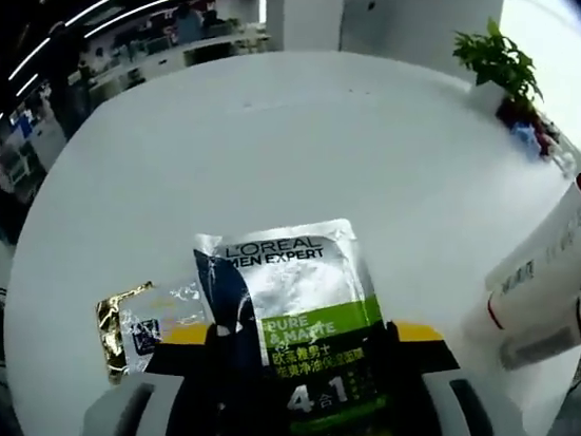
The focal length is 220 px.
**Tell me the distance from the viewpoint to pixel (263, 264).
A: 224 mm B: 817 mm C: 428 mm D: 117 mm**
D

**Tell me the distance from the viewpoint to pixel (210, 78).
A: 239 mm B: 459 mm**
B

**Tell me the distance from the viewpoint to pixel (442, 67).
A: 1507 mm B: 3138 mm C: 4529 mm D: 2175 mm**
A

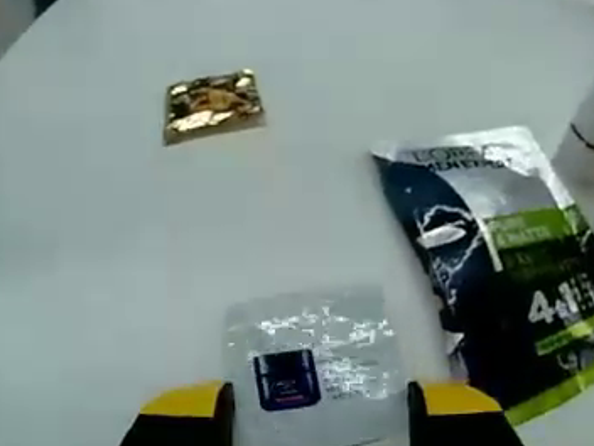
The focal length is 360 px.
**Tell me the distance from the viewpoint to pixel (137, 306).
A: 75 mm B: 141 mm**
B

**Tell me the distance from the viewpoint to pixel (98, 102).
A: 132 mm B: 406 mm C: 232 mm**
C

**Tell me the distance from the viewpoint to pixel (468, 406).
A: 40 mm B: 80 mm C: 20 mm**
B

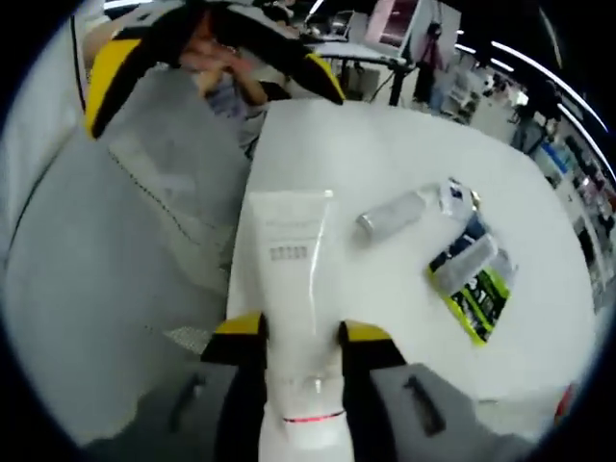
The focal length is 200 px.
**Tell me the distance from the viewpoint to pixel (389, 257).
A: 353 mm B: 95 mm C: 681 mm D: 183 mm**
D

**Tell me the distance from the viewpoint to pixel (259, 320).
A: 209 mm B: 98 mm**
B

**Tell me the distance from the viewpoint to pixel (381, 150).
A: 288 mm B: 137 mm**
A

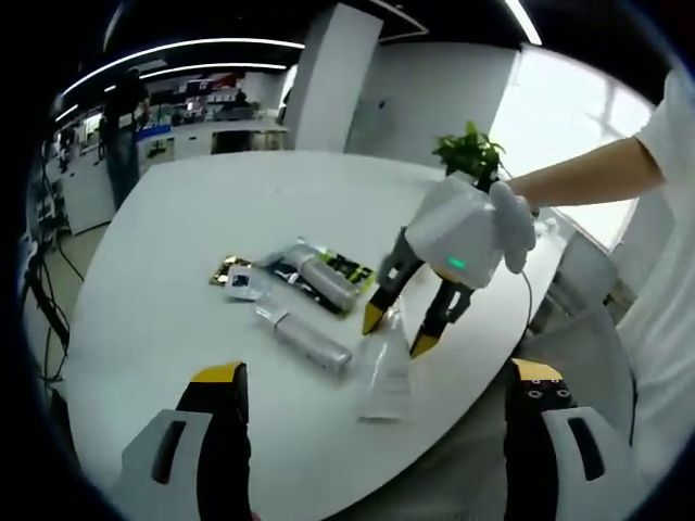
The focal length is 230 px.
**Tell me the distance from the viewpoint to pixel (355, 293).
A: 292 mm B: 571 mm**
A

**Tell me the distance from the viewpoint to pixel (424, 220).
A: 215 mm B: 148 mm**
B

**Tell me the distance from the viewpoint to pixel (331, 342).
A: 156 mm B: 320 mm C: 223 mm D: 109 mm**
C

